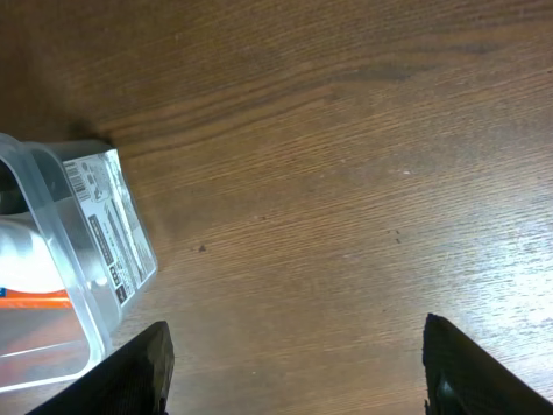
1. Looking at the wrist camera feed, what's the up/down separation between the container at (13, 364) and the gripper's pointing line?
down: 13.0 centimeters
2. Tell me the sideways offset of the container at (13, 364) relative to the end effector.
left: 18.1 centimeters
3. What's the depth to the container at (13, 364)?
about 25.0 centimeters
